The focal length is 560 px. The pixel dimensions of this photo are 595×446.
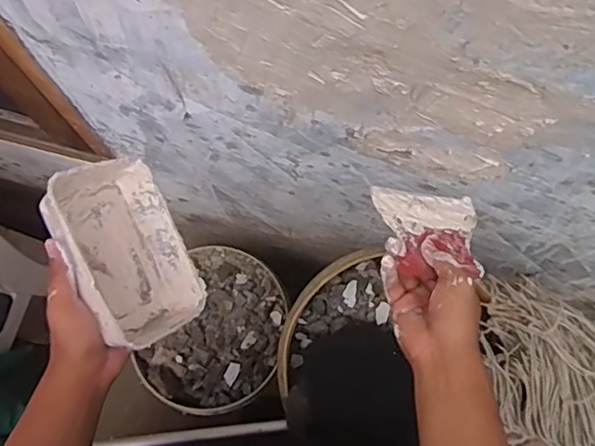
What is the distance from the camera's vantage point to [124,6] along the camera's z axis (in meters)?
0.495

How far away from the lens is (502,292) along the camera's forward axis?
738mm

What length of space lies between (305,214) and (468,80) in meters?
0.532

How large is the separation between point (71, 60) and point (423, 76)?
0.397m

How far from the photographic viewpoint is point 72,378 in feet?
1.638

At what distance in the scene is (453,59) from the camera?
432 millimetres

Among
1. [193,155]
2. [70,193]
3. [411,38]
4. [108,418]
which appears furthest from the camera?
[108,418]

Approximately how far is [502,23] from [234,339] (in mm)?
834

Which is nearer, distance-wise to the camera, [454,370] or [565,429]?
[454,370]

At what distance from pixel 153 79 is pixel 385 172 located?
0.959ft

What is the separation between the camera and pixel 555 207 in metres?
0.653

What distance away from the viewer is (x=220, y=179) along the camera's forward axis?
2.952 feet

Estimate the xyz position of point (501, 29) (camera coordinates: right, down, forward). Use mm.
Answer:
(144, -137, 386)

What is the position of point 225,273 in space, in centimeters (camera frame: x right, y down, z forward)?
(-14.0, 9.9, 112.5)

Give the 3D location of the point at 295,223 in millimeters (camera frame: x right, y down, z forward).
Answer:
(-1, -1, 1030)

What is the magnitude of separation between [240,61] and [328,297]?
0.364 metres

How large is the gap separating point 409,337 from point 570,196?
25.5cm

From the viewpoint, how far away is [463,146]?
56.8 centimetres

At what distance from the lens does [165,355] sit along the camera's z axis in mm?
1090

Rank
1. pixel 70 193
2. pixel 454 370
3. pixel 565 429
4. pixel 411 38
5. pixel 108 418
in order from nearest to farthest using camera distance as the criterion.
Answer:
pixel 411 38 → pixel 454 370 → pixel 70 193 → pixel 565 429 → pixel 108 418

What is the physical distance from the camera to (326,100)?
557mm

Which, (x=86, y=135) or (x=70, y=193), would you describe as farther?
(x=86, y=135)

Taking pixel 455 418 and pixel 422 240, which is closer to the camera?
pixel 455 418
